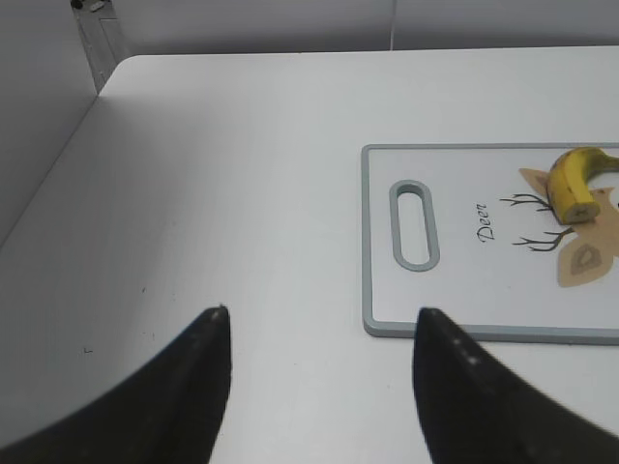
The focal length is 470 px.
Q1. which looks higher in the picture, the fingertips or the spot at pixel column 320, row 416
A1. The fingertips.

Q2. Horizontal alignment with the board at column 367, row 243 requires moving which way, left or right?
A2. Right.

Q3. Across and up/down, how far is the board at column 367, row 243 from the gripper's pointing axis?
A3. Right by 0.047m, down by 0.104m.

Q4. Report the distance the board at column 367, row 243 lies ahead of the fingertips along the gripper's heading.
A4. 0.301m.

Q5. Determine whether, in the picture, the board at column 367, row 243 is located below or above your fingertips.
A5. Above.

